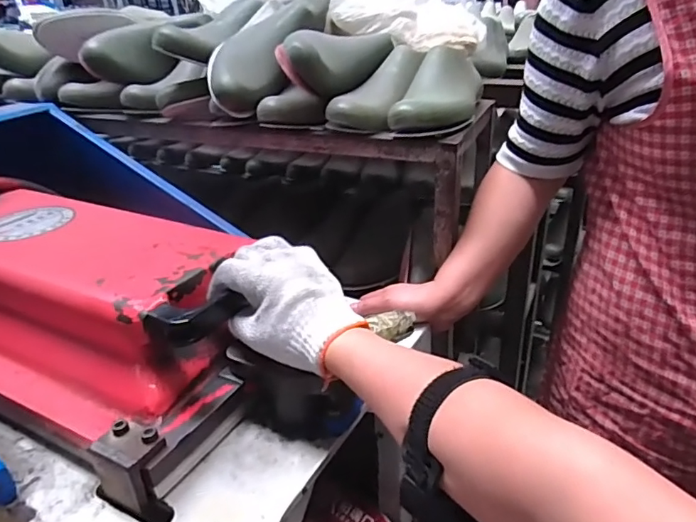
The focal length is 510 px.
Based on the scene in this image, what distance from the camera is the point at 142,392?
1.514 feet

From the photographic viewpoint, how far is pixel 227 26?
0.778 metres

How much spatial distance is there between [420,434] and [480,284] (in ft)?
1.147

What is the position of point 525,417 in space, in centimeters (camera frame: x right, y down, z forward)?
(9.2, 8.1, 25.9)

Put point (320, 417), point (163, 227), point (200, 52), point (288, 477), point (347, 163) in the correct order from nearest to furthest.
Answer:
point (288, 477)
point (320, 417)
point (163, 227)
point (200, 52)
point (347, 163)

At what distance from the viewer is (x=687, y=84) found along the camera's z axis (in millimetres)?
467

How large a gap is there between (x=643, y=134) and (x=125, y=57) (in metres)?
0.741

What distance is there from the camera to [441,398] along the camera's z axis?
0.308 meters

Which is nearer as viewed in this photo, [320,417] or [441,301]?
[320,417]

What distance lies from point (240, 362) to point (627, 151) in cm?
47.6

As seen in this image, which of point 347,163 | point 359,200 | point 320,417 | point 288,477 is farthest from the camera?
point 347,163

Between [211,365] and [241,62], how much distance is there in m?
0.406

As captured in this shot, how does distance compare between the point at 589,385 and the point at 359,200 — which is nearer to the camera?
the point at 589,385

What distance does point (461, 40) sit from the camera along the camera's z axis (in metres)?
0.820

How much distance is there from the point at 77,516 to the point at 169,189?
1.529 feet

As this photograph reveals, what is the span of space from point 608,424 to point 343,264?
0.434 metres

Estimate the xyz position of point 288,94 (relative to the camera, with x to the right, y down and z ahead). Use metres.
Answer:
(-0.075, -0.217, 0.676)

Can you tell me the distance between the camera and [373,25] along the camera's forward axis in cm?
81.1

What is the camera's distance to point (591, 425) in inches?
26.32

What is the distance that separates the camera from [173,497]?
0.434 m

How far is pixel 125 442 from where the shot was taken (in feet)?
1.369

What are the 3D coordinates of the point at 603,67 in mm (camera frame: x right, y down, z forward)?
(280, -211, 542)

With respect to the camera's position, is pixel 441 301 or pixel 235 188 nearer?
pixel 441 301
